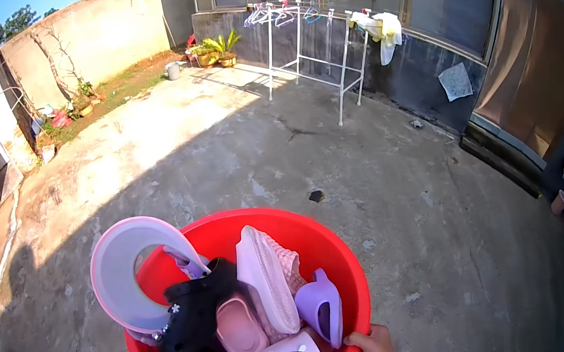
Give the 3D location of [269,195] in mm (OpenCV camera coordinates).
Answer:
(-109, 162, 2096)

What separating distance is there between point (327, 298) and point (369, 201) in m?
1.774

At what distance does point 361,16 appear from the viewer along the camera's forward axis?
6.515 ft

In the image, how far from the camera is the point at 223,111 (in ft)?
10.894

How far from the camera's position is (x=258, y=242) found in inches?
19.76

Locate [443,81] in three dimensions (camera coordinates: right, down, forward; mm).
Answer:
(2241, -1360, 2757)

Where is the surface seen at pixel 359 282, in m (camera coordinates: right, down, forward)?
(0.155, 0.205, 0.439)

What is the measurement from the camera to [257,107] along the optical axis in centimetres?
334.1

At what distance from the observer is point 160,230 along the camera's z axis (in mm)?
409

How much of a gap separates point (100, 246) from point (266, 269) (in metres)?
0.317

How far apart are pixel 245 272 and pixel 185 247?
0.413 feet

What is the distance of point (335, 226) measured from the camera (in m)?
1.875

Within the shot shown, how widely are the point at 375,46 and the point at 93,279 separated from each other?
134.73 inches

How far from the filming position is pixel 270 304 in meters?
0.379

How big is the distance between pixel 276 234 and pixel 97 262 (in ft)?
1.419

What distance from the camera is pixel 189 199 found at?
2095 millimetres

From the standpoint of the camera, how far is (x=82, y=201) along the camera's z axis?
2.181 metres
